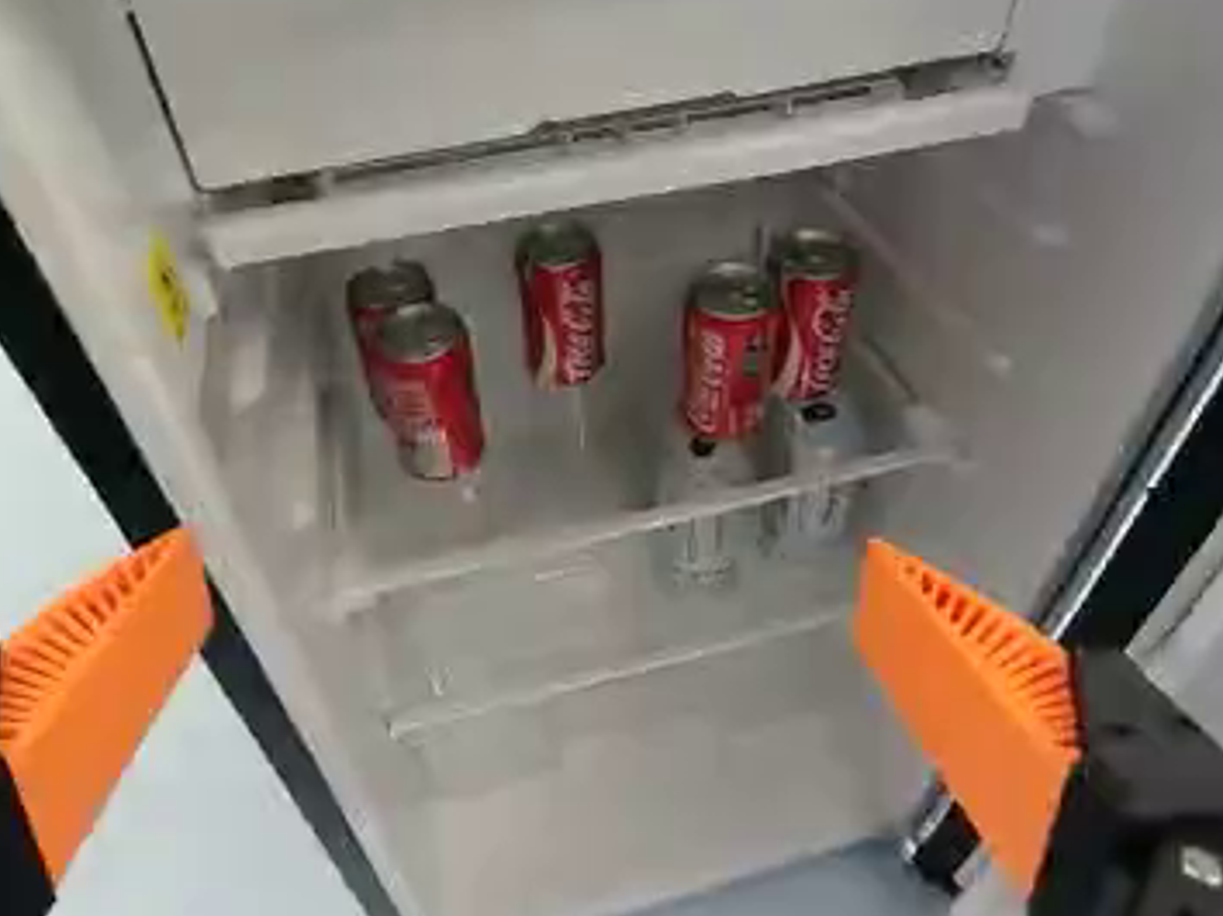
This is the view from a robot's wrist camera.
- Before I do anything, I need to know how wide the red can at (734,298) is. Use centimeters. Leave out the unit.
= 4.9
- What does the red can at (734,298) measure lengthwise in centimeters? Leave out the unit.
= 10.9
